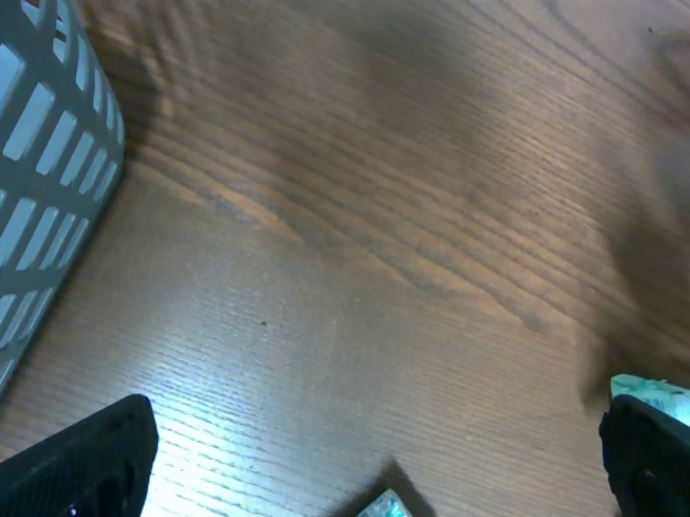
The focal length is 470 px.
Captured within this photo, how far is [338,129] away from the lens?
30.8 cm

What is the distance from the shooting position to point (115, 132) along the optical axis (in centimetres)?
22.8

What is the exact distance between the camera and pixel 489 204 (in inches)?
12.66

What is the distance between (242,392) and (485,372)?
16.0 cm

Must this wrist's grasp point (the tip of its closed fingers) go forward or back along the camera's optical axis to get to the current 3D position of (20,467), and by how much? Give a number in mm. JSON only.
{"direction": "back", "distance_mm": 26}

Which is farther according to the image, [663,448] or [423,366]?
[423,366]

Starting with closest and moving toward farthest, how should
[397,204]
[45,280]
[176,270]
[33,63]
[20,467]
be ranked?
[20,467]
[33,63]
[45,280]
[176,270]
[397,204]

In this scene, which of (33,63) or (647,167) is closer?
(33,63)

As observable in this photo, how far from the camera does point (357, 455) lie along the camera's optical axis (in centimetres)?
29.7

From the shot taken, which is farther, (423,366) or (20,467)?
(423,366)

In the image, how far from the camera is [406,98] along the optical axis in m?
0.32

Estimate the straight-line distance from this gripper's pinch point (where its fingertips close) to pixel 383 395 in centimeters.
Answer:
21.5

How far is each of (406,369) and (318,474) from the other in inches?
3.36

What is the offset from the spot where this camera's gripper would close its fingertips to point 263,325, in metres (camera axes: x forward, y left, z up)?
(0.199, 0.055, -0.008)

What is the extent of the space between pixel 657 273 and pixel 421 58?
0.24m

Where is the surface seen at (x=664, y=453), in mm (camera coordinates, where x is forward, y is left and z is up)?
(70, -50, -31)

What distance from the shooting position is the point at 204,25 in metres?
0.30

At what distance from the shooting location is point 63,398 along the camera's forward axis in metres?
0.28

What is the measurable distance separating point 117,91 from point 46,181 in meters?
0.14

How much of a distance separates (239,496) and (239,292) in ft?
0.41

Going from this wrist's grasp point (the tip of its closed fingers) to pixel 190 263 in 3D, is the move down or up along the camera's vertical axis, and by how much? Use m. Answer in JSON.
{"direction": "up", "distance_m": 0.031}

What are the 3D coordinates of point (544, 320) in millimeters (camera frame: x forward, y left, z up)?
(323, -142, -44)

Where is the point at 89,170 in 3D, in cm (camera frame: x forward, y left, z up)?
(20.9, 11.1, 3.8)

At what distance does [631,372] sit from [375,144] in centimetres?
25.1

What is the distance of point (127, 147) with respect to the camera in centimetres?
28.8

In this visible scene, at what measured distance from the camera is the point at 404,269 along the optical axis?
0.31 metres

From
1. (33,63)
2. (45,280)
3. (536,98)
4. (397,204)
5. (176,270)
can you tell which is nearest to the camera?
(33,63)
